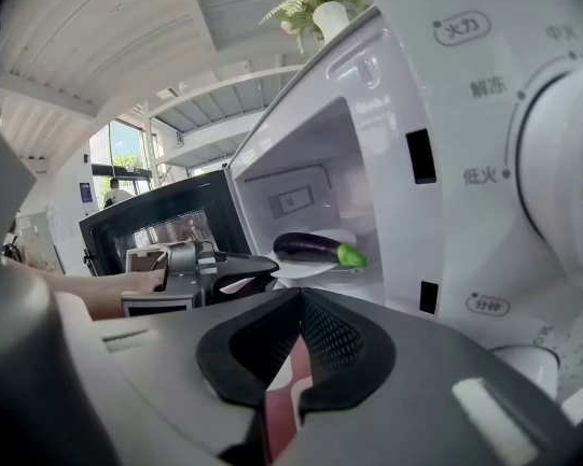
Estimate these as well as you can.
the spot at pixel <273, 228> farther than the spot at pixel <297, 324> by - 26.9 cm
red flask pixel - not in this picture
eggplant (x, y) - <307, 249>
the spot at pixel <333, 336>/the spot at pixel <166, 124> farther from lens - the spot at pixel <166, 124>
